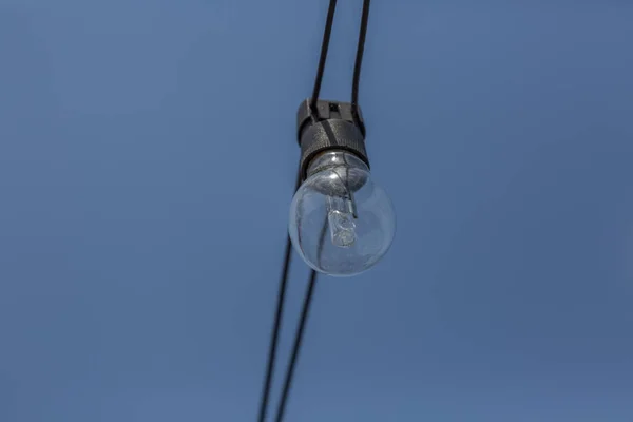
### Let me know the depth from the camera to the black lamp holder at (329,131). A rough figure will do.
approximately 38 cm

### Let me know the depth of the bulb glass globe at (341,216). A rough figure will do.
approximately 38 cm

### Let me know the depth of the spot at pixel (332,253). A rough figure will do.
approximately 39 cm

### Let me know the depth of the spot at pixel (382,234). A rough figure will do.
approximately 39 cm

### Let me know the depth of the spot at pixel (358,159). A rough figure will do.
approximately 37 cm

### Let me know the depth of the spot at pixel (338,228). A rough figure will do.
approximately 38 cm

